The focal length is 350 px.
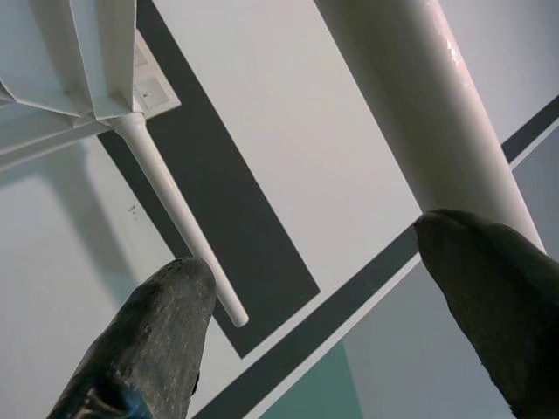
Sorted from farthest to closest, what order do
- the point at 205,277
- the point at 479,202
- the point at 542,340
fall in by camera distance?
the point at 479,202
the point at 205,277
the point at 542,340

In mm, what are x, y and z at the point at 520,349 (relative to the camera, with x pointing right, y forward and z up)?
(44, 64, -26)

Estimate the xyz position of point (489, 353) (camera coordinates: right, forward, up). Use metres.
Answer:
(0.042, 0.071, -0.030)

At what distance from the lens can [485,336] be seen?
0.238 ft

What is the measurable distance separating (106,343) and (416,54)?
12.3cm

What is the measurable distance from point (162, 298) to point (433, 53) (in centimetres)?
11.4

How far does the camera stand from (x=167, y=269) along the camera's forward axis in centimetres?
8.3

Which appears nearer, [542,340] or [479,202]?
[542,340]

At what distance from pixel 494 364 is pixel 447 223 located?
0.103ft

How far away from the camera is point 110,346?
61 mm

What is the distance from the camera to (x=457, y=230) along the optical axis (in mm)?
82

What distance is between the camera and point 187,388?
76 mm

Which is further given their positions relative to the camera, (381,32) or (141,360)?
(381,32)

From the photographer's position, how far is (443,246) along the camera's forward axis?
3.40 inches

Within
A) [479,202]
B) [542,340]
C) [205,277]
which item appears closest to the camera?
[542,340]

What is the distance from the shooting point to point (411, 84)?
0.12 metres

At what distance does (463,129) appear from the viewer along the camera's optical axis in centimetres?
12.2

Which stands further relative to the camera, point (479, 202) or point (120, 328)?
point (479, 202)

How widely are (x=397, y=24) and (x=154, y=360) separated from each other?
123 millimetres

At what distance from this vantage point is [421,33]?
118 mm

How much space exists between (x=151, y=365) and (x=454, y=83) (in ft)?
0.40

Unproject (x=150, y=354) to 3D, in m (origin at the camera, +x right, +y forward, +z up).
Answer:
(-0.023, 0.063, -0.027)

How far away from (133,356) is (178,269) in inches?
0.98
